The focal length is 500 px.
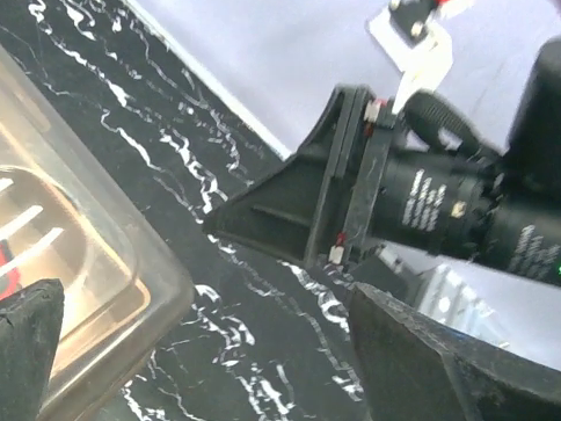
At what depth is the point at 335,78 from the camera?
60.5 centimetres

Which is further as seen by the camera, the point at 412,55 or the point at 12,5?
the point at 12,5

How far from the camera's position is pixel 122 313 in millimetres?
213

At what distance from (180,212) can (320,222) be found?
10.14 inches

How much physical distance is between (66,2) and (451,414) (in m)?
0.591

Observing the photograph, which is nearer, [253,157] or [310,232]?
[310,232]

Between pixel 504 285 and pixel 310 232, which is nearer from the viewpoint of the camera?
pixel 310 232

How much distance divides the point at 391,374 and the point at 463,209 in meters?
0.164

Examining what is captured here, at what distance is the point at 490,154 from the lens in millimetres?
271

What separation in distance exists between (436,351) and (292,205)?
20.0 centimetres

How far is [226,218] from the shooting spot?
310 millimetres

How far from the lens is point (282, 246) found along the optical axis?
0.294m

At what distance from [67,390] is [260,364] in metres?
0.298

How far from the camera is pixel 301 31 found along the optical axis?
588 millimetres

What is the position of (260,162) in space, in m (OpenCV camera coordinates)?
(-0.026, -0.056, 0.600)

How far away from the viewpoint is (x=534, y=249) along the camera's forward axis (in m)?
0.256

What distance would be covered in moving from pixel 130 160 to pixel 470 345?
44.3 centimetres

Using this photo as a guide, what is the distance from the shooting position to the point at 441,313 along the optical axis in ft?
2.132

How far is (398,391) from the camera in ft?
0.379

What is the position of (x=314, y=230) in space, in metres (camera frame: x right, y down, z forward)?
(0.017, 0.011, 0.272)

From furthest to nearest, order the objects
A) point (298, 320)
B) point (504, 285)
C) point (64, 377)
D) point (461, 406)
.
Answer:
point (504, 285) > point (298, 320) > point (64, 377) > point (461, 406)

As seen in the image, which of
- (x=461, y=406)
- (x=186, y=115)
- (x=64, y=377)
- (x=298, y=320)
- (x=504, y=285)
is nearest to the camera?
(x=461, y=406)

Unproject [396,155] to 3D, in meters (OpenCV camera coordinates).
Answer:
(0.060, -0.028, 0.274)
